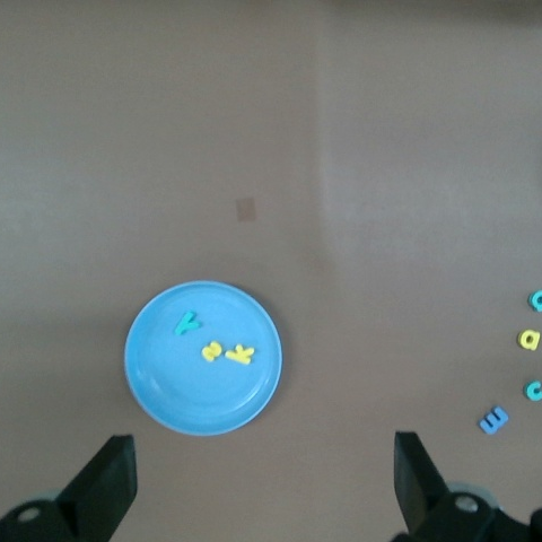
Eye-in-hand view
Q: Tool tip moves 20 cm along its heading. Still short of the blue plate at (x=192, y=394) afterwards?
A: yep
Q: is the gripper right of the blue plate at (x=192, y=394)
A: yep
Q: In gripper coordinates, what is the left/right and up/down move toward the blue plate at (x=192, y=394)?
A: left by 12.6 cm; down by 13.0 cm
